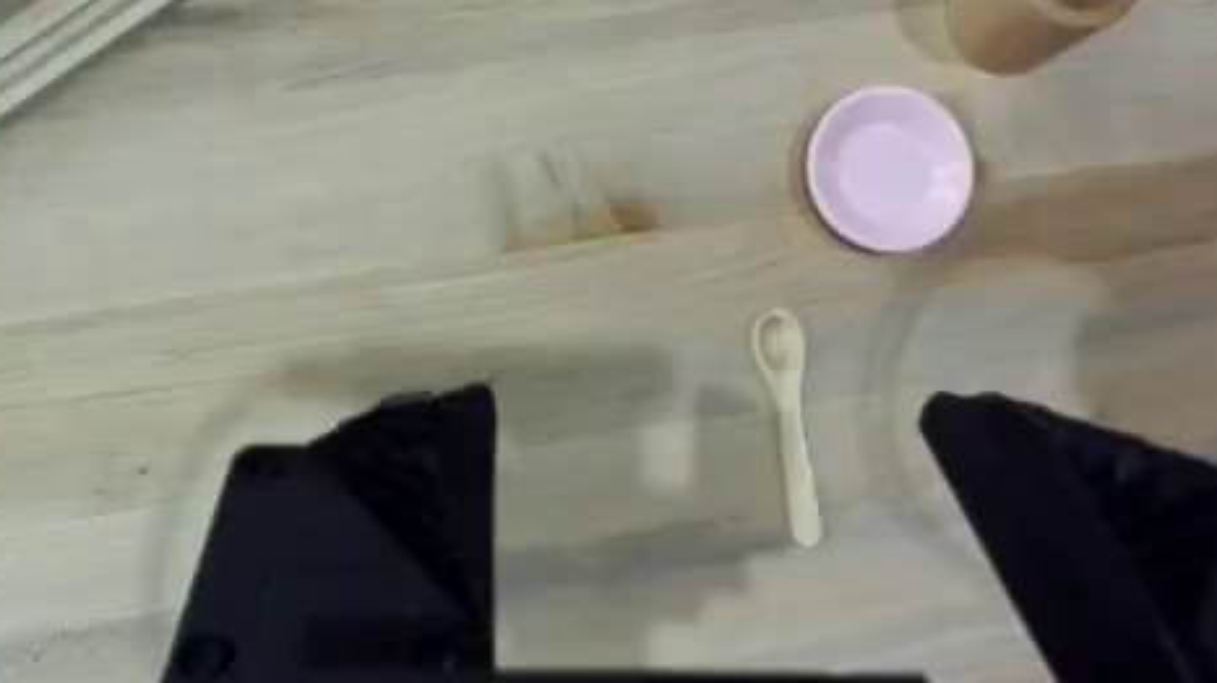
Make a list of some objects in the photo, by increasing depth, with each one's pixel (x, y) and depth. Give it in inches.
- wooden spoon: [780, 342]; 17.7 in
- pink plate: [889, 168]; 17.8 in

